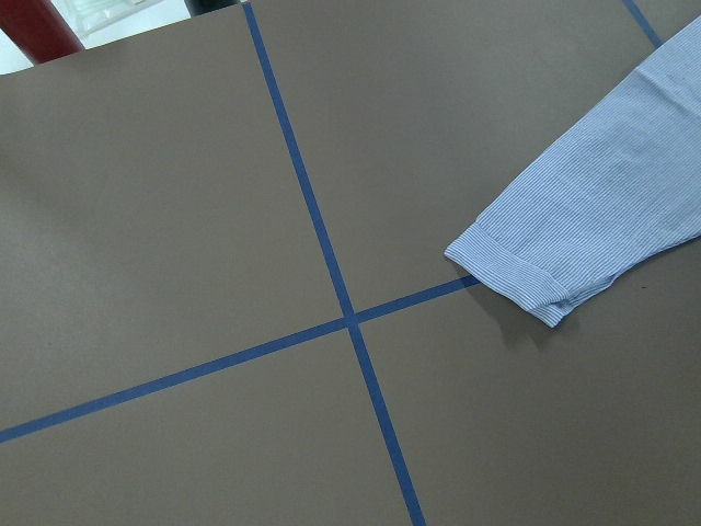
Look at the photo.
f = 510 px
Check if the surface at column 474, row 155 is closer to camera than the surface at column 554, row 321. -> no
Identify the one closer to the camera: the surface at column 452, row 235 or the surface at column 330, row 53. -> surface at column 452, row 235
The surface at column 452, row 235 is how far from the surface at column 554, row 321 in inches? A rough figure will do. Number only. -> 5
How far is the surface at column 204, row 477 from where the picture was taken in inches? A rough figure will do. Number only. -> 17
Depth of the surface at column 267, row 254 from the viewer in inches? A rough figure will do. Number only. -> 19
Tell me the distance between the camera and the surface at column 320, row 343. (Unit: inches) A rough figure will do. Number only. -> 18
